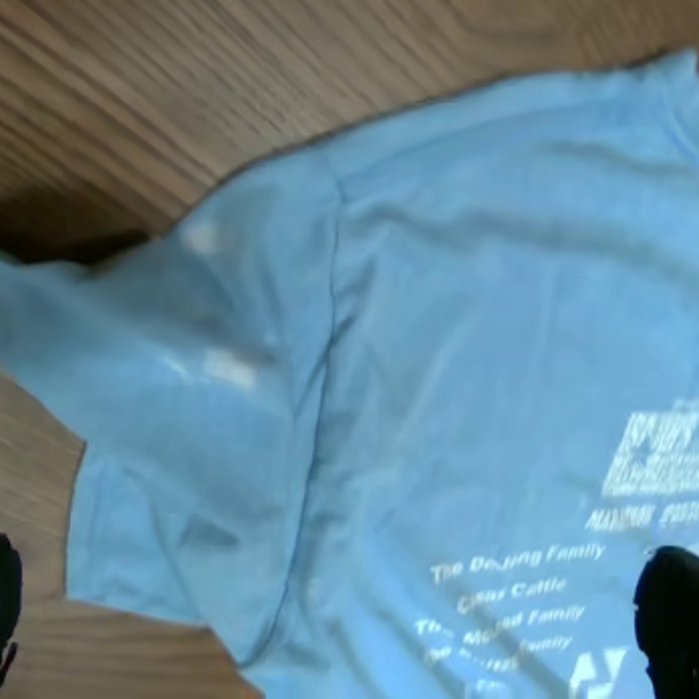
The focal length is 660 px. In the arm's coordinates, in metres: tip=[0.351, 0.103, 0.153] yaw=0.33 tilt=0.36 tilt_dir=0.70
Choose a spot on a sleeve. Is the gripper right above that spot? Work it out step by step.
Sleeve: at (162, 345)
Going straight down, the gripper lands at: (187, 298)
Error right in the image ≈ -0.010 m
Error up in the image ≈ -0.017 m
Image right, in the arm's axes = (cos(yaw), sin(yaw)) = (cos(0.33), sin(0.33)) = (0.946, 0.324)
Image up, in the arm's axes = (-sin(yaw), cos(yaw)) = (-0.324, 0.946)
Move = error right × image right + error up × image up = -0.010 × (0.946, 0.324) + (-0.017) × (-0.324, 0.946) = (-0.004, -0.019) m
Target = tip + move = (0.351, 0.103) + (-0.004, -0.019) = (0.347, 0.084) m
Distance to move = √((-0.004)² + (-0.019)²) = 0.019 m
Lined up (within 0.02 m)? 0.019 < 0.02, so yes
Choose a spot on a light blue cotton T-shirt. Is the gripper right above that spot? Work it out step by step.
Light blue cotton T-shirt: at (538, 337)
Going straight down, the gripper lands at: (187, 298)
Error right in the image ≈ 0.158 m
Error up in the image ≈ -0.034 m
Image right, in the arm's axes = (cos(yaw), sin(yaw)) = (cos(0.33), sin(0.33)) = (0.946, 0.324)
Image up, in the arm's axes = (-sin(yaw), cos(yaw)) = (-0.324, 0.946)
Move = error right × image right + error up × image up = 0.158 × (0.946, 0.324) + (-0.034) × (-0.324, 0.946) = (0.160, 0.019) m
Target = tip + move = (0.351, 0.103) + (0.160, 0.019) = (0.511, 0.122) m
Distance to move = √(0.160² + 0.019²) = 0.161 m
Lined up (within 0.02 m)? 0.161 ≥ 0.02, so no
